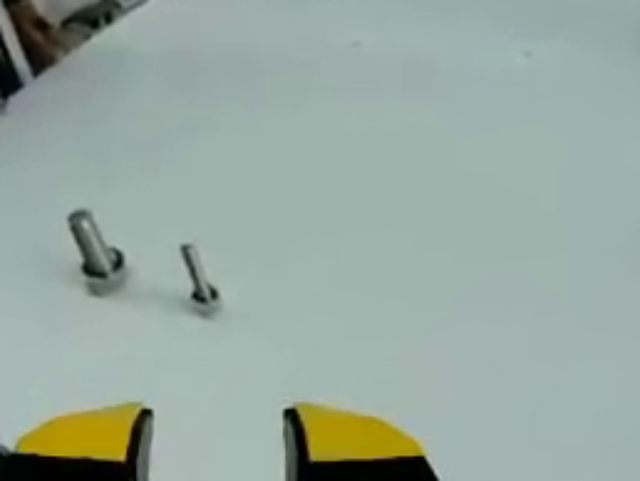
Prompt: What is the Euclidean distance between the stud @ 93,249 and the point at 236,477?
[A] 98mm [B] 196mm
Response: B

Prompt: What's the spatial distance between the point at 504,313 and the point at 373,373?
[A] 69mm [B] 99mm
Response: B

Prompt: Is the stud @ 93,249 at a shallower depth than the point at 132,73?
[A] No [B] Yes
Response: B

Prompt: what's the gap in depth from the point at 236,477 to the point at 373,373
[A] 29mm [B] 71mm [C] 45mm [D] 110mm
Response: C

